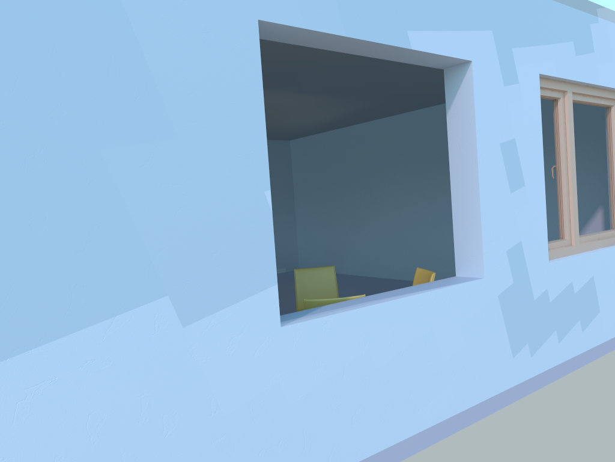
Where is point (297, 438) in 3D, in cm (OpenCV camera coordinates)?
(-4, 88, 227)

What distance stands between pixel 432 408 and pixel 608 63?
315 cm

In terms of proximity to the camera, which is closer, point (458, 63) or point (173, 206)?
point (173, 206)

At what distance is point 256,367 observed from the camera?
2.15m

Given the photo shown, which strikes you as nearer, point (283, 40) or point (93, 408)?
point (93, 408)

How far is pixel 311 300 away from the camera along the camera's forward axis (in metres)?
2.92

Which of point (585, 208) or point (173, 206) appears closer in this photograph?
point (173, 206)

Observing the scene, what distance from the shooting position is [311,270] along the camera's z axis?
4.44m

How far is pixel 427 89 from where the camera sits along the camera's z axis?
6392 millimetres

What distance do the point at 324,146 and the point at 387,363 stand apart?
23.4 ft

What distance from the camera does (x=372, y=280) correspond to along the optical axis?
8.31m

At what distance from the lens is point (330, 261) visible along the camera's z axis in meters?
9.51

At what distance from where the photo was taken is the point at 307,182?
9873mm

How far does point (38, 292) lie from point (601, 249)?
4001mm

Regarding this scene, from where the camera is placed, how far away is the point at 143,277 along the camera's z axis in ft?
6.10

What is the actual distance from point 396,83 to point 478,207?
126 inches

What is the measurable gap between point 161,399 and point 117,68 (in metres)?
1.16

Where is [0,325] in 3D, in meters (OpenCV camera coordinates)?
(-0.91, 0.28, 1.59)

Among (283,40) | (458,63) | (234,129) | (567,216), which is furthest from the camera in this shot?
(567,216)

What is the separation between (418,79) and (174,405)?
481cm

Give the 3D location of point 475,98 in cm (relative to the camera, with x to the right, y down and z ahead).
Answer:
(98, -77, 309)

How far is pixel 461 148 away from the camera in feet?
10.4

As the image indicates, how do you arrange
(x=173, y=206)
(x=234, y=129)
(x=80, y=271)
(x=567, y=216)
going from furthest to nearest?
(x=567, y=216) > (x=234, y=129) > (x=173, y=206) > (x=80, y=271)
